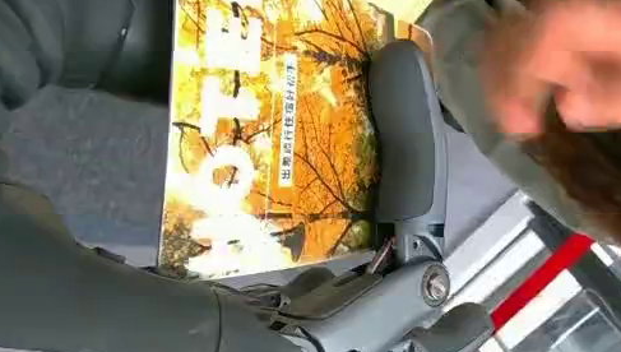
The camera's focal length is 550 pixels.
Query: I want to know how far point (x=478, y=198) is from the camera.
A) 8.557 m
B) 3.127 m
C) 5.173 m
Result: B) 3.127 m
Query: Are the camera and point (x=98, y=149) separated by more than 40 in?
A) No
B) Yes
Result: B) Yes
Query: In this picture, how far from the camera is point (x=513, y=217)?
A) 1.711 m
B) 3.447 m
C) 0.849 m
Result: B) 3.447 m
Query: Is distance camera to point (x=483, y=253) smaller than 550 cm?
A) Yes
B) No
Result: A) Yes
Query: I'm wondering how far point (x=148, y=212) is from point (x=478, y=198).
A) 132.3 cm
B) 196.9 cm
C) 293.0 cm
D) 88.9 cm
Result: B) 196.9 cm
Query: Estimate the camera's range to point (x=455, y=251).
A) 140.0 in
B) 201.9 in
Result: A) 140.0 in
